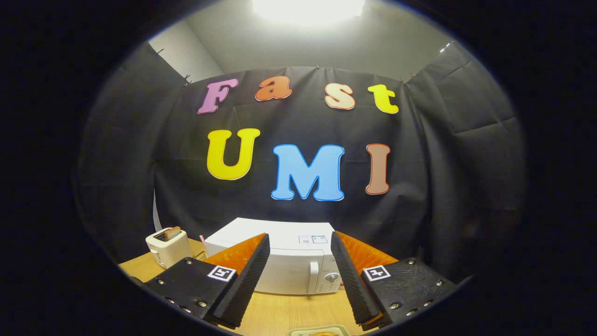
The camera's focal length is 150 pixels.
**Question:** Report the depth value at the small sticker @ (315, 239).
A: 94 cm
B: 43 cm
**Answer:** B

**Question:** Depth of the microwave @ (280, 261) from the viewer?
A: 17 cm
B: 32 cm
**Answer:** B

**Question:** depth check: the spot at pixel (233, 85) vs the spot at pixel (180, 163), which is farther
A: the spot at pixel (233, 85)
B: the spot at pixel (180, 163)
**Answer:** A

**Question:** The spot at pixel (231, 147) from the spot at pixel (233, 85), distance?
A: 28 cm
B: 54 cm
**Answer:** B

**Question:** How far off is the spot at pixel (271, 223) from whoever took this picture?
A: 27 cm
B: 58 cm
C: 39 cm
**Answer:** B

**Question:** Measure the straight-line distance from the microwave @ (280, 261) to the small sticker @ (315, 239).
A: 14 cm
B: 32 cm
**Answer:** A

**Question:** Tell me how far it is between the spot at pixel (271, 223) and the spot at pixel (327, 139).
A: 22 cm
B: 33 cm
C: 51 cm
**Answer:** C

